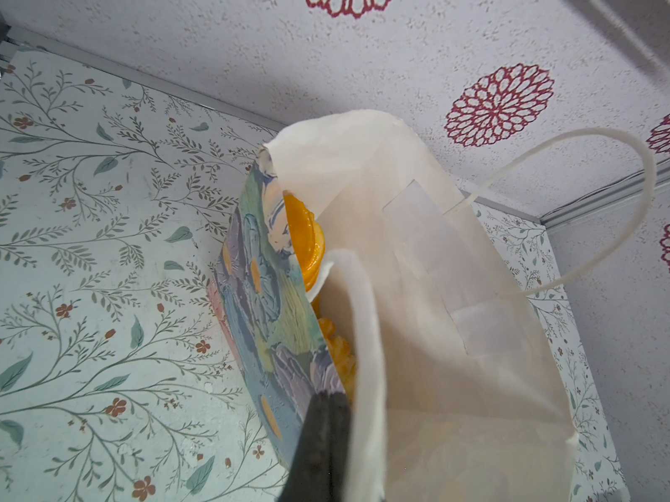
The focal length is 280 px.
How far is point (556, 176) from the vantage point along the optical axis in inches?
27.16

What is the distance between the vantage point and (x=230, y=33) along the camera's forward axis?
0.387m

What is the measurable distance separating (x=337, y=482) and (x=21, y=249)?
1.296 ft

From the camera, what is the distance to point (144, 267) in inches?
12.90

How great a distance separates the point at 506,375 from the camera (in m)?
0.191

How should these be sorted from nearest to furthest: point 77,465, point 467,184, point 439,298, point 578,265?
point 439,298 < point 77,465 < point 467,184 < point 578,265

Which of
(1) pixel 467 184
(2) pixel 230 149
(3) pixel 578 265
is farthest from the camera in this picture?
(3) pixel 578 265

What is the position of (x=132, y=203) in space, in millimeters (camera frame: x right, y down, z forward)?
(-253, -55, 345)

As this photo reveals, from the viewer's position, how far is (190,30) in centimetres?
38.1

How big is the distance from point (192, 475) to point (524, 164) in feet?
2.606

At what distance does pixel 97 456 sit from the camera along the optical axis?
0.259 m

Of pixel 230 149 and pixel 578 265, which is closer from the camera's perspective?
pixel 230 149

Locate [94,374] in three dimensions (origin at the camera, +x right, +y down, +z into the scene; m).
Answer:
(-0.241, 0.115, 0.277)

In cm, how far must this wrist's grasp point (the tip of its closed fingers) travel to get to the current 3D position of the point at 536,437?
14.7

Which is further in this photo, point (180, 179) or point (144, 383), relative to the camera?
point (180, 179)

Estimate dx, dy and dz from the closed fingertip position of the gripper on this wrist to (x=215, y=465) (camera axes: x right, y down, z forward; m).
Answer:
(-0.124, 0.163, 0.202)

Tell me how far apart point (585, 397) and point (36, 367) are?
915 mm

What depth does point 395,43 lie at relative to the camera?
0.409 metres

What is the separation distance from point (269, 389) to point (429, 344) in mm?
134

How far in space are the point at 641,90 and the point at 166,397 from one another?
33.17 inches

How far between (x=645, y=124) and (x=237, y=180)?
2.588 ft

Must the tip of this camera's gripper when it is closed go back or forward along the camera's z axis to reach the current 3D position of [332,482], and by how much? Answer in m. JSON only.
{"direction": "back", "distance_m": 0.029}

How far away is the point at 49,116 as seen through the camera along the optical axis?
33.4cm

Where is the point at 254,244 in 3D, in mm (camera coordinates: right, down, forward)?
(-47, -3, 160)

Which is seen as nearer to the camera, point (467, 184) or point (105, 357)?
point (105, 357)

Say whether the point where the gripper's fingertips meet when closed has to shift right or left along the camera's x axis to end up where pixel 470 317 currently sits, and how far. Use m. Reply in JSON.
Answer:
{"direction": "right", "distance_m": 0.102}

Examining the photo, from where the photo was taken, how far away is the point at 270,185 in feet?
0.438
